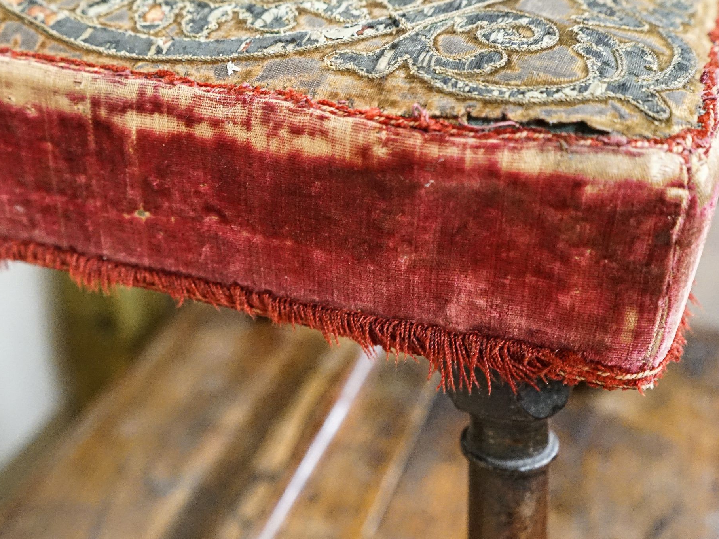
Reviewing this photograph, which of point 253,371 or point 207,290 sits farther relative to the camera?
point 253,371

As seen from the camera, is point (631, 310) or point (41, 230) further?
point (41, 230)

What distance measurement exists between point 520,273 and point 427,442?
0.68m

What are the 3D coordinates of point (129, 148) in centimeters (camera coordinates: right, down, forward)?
(-11, -6, 45)

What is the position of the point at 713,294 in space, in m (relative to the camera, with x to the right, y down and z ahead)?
(0.56, 0.04, 1.58)

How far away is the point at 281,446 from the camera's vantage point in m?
1.04

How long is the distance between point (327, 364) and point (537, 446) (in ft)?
2.36

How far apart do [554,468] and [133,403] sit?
481 millimetres

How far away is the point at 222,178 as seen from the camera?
442mm

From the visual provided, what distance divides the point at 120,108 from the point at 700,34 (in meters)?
0.29

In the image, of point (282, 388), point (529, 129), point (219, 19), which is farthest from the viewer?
point (282, 388)

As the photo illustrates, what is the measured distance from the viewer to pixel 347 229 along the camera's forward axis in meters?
0.43

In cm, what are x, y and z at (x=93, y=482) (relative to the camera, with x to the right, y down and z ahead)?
(-28, 23, 101)

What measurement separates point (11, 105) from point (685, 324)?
1.10 feet

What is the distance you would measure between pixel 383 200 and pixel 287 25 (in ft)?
0.39

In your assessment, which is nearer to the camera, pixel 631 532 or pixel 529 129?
pixel 529 129

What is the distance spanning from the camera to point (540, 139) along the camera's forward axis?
38 cm

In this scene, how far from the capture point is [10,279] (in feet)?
3.67

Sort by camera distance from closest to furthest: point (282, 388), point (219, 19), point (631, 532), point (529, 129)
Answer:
point (529, 129) < point (219, 19) < point (631, 532) < point (282, 388)

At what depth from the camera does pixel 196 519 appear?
99 centimetres

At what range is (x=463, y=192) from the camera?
40 cm

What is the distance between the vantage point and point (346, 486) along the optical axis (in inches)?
39.7

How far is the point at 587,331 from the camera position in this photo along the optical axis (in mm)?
419
